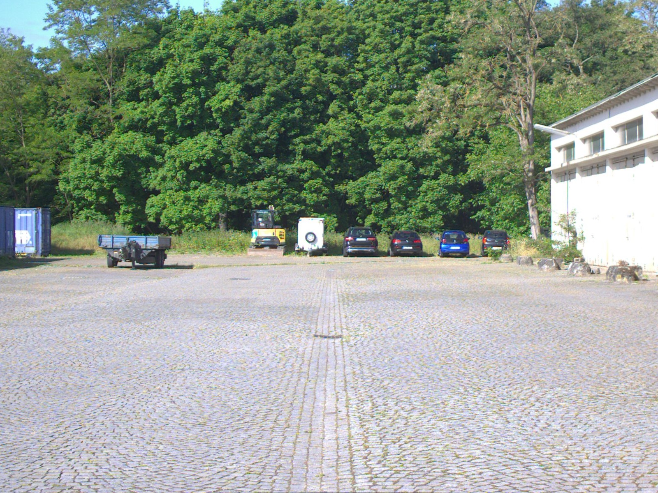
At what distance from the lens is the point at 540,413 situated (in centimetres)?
1148

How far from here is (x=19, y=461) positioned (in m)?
9.29

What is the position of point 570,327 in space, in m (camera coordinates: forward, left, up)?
(21.02, -3.61, -1.21)

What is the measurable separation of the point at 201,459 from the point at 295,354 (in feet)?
27.9

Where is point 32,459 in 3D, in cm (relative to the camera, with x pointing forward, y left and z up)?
(939, 197, -141)

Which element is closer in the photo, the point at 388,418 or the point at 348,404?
the point at 388,418

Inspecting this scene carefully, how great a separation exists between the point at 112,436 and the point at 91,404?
208 cm

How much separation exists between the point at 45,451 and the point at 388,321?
576 inches

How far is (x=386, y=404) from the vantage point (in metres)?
12.6

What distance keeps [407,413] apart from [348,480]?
3179 mm

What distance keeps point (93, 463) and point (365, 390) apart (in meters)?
4.78

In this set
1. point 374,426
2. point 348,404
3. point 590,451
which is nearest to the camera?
point 590,451

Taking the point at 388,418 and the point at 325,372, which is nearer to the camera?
the point at 388,418

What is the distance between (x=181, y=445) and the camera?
10.1 metres

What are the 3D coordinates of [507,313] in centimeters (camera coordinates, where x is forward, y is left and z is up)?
(2457, -311, -117)

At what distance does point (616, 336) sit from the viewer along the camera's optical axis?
18.7m

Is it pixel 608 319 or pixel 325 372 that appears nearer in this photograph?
pixel 325 372

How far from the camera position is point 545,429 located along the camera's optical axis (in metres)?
10.6

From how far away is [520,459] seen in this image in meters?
9.23

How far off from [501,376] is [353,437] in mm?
4170

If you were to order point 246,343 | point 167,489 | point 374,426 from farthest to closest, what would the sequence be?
1. point 246,343
2. point 374,426
3. point 167,489

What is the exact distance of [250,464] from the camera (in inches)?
370

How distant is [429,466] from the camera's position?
9.15 metres
